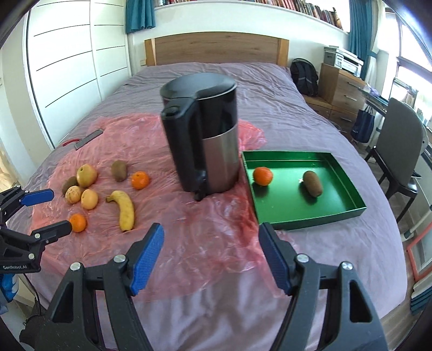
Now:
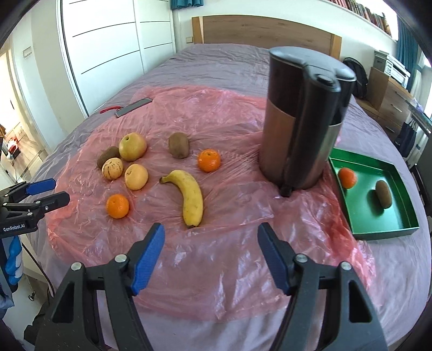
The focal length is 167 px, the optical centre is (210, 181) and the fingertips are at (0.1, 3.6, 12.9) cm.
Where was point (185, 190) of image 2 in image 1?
[120, 205]
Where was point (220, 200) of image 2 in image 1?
[145, 210]
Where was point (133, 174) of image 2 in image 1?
[86, 197]
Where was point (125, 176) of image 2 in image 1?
[81, 200]
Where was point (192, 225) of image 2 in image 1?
[125, 229]
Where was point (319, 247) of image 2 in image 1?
[222, 239]
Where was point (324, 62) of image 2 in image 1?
[193, 89]
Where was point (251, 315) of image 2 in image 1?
[170, 296]
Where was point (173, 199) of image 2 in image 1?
[114, 213]
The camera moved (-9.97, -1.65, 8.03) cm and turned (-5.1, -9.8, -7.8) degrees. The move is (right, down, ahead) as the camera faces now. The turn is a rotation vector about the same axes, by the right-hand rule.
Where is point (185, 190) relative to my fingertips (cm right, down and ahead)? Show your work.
Match in image 1: (120, 205)
Lens distortion: too large to triangulate
Depth ~ 27.5 cm
Right of the camera ~ -4.3 cm
Down from the camera ~ 1.6 cm
Offset = (right, down, depth) - fingertips = (-4.3, 1.6, 27.5) - (0.1, 3.6, 12.9) = (-4.4, -2.0, 14.6) cm
Is that point where the fingertips would close? no
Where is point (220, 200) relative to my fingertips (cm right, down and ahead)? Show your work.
Match in image 1: (145, 210)
Lens distortion: too large to triangulate
Depth ~ 26.8 cm
Right of the camera = (x - centre x) * depth / focal length = (220 - 210) * 26.8 / 167 = 1.6 cm
Down from the camera = (y - centre y) * depth / focal length = (200 - 181) * 26.8 / 167 = 3.0 cm
Offset = (right, down, depth) - fingertips = (1.6, 3.0, 26.8) - (0.1, 3.6, 12.9) = (1.5, -0.6, 13.9) cm
Is that point where the fingertips would close? no
